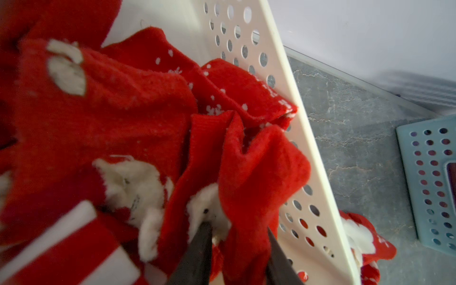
- How far is the white basket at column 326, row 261 from me, looking through this camera? Tell me briefly.
- 11.5 centimetres, roughly.
- Should the end effector go left or right so it's aligned with the white basket? Tell me briefly.
- Confirmed: right.
